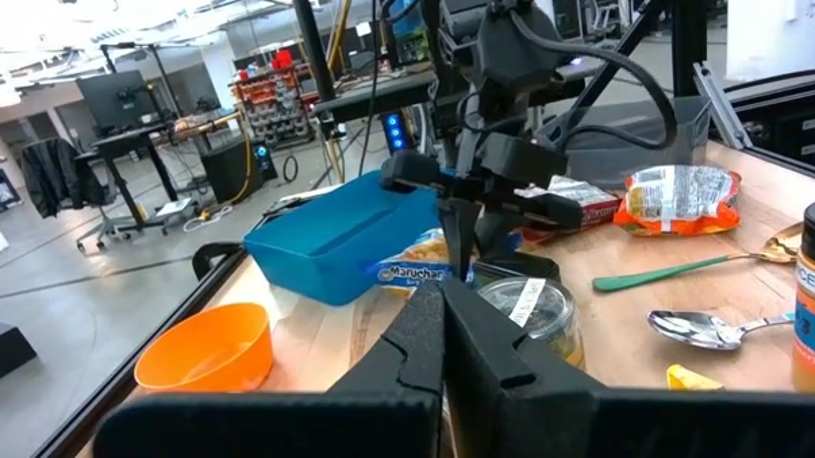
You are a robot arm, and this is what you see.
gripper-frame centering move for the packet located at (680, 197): 0.270 metres to the right, 0.070 metres down
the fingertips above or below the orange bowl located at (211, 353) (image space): above
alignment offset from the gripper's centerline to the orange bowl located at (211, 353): 0.197 metres to the left, 0.218 metres down
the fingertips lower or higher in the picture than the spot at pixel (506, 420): higher
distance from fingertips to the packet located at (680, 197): 0.423 metres
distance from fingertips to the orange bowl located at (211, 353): 0.398 metres
